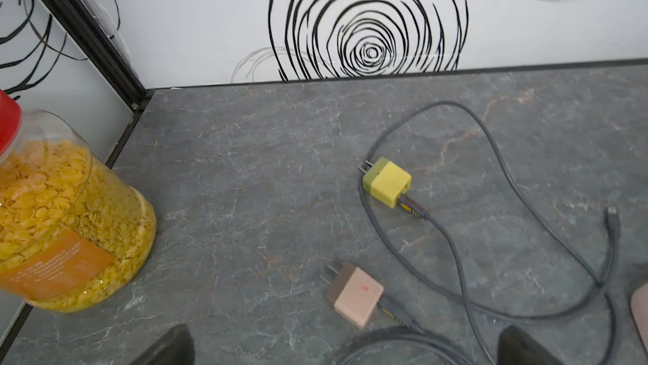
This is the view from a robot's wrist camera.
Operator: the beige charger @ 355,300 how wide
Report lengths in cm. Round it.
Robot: 5 centimeters.
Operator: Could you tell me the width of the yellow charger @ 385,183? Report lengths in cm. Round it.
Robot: 5 centimeters.
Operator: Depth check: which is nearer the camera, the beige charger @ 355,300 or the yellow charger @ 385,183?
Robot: The beige charger.
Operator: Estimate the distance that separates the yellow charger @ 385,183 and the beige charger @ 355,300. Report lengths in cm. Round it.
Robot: 13 centimeters.
